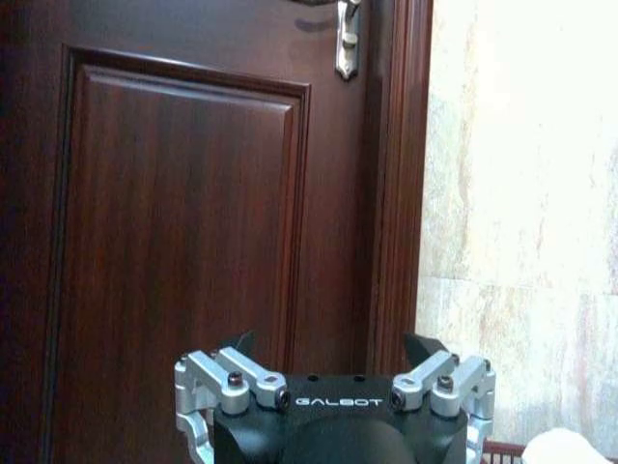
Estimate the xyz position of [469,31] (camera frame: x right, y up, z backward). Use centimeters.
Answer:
(27.5, 27.0, -55.1)

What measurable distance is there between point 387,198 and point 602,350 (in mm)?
466

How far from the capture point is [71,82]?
0.538 meters

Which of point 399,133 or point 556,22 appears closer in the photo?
point 399,133

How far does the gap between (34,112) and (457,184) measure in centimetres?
72.0

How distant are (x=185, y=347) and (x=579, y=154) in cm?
77.1

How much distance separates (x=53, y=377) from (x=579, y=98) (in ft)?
3.305

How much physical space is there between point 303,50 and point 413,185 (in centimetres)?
28.7

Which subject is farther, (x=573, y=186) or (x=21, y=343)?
(x=573, y=186)

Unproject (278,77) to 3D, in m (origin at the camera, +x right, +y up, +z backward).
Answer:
(-0.065, 0.225, -0.596)

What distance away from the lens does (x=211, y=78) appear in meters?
0.577

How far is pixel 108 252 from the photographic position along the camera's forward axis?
55.0 centimetres

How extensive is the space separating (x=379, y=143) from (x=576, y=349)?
0.462 meters

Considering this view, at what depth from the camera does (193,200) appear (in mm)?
573

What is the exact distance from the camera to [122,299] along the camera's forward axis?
0.555 metres

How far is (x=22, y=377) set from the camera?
1.735ft

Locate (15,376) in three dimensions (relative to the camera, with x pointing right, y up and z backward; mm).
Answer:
(-492, -172, -527)

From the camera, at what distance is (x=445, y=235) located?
542 millimetres

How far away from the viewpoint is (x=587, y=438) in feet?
1.904

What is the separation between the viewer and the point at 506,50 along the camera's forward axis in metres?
0.562

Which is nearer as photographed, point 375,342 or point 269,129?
point 375,342
